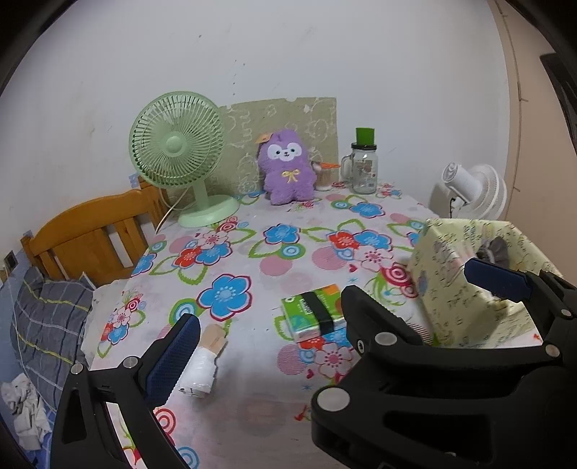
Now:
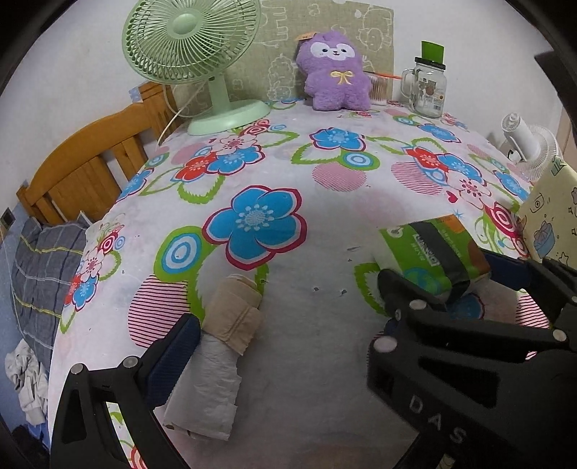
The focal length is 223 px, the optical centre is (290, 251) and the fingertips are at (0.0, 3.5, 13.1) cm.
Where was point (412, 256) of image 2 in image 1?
[295, 310]
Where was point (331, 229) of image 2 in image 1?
[265, 299]
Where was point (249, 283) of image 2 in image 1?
[221, 326]
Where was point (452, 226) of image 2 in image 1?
[329, 291]
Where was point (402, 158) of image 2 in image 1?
[323, 244]
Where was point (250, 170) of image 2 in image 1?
[223, 262]
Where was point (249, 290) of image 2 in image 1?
[220, 329]
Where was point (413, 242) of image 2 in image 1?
[298, 303]
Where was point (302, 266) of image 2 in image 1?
[248, 318]
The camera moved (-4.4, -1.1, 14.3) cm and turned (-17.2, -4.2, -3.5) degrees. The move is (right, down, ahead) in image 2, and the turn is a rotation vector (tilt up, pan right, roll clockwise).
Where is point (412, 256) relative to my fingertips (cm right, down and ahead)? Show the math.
Same point in image 1: (295, 310)
Lens distortion: too large to triangulate
Estimated depth ≈ 11.1 cm
Right of the camera ≈ 6.8 cm
Down from the camera ≈ 0.2 cm
Offset = (right, down, depth) - fingertips = (6.8, 0.2, 11.1) - (0.0, 3.5, 13.1) = (6.8, -3.3, -2.0) cm
Between the fingers? no
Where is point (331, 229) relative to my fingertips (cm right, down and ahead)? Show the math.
Same point in image 1: (265, 299)
Lens distortion: small
Corrected for the turn = (265, 299) rotated by (17.2, 4.2, 3.5) degrees = (281, 230)
Parallax in x = 281 - 331 = -50 px
Pixels from centre = 281 - 290 = -9 px
Depth = (focal length * move right - pixels from centre * move ahead) / parallax = (223 * (-4.4) - (-9) * 14.3) / (-50) = (-981.2 - (-128.7)) / (-50) = -852.5 / (-50) = 17.1 cm
Right of the camera = (x - centre x) * depth / focal length = (331 - 290) * 17.1 / 223 = 3.1 cm
Down from the camera = (y - centre y) * depth / focal length = (229 - 251) * 17.1 / 223 = -1.7 cm
Offset = (right, down, depth) - fingertips = (3.1, -1.7, 17.1) - (0.0, 3.5, 13.1) = (3.1, -5.2, 4.0) cm
Between the fingers? no
